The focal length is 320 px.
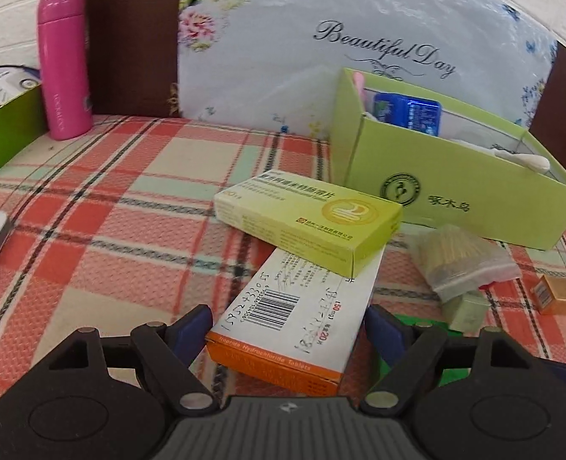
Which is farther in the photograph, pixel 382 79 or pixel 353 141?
pixel 382 79

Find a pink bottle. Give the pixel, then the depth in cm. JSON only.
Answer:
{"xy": [64, 61], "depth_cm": 26.1}

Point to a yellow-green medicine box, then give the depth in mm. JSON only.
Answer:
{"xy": [309, 221], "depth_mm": 178}

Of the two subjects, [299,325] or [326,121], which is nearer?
[299,325]

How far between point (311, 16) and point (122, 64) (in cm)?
24.4

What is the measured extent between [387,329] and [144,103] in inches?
15.62

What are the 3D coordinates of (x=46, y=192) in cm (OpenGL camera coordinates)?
(-22.0, 3.5, -23.0)

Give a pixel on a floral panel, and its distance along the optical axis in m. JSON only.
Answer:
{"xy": [356, 44], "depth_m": 0.304}

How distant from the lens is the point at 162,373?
7.0cm

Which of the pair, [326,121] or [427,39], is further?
[326,121]

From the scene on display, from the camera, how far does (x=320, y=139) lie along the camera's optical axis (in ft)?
1.220

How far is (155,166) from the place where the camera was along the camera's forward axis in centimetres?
28.0

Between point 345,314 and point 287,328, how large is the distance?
27 mm

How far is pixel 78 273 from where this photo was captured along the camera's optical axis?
0.591 ft

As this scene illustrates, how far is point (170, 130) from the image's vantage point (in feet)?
1.116

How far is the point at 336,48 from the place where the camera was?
12.21 inches

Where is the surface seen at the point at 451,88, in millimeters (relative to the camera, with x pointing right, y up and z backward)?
(209, 176, -322)

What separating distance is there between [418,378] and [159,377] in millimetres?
64

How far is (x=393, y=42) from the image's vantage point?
11.67 inches

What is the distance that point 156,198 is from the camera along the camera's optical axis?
24.5cm
